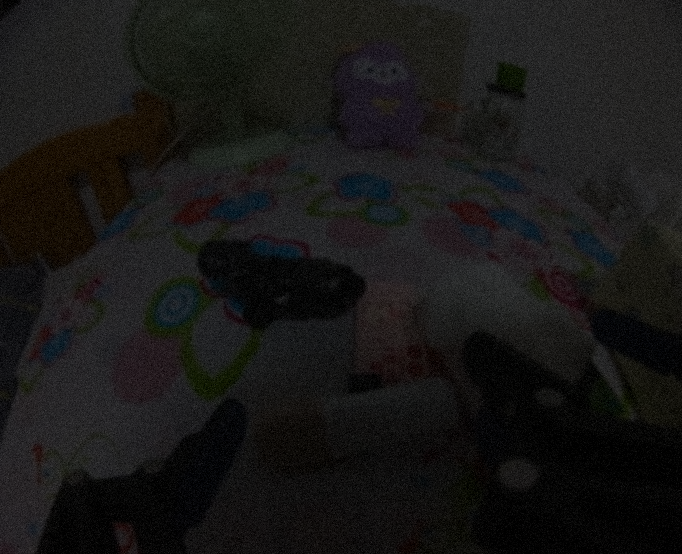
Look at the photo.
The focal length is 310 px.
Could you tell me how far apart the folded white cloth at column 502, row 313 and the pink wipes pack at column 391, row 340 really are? 65 mm
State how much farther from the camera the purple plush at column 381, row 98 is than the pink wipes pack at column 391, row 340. 253 mm
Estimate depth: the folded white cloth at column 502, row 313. 129 mm
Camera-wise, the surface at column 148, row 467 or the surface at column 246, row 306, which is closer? the surface at column 148, row 467
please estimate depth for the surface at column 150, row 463 64 mm
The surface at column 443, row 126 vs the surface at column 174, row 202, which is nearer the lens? the surface at column 174, row 202
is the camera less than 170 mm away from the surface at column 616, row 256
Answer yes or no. no
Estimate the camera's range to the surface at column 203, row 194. 341 mm
